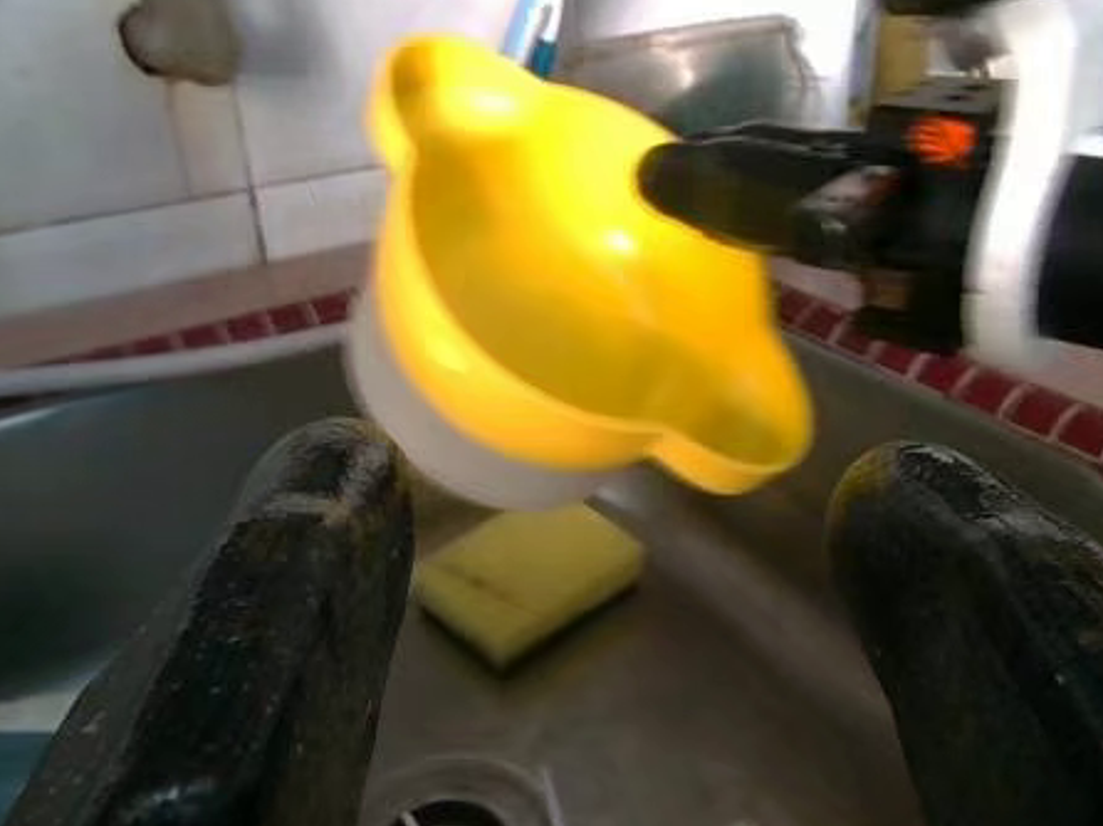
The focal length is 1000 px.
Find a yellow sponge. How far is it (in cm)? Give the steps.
Pixel: (523, 579)
Edges: (446, 626), (607, 520)
Size in pixels = √((607 - 446)² + (626 - 520)²) = 193 px
True size ≈ 9.8 cm
Depth = focal length · true size / size in pixels = 1000 · 9.8 / 193 = 50.8 cm
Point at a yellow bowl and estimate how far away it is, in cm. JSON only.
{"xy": [545, 293], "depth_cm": 28.0}
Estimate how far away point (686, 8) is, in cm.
57.5
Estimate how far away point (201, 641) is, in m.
0.064
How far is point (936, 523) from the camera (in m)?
0.084
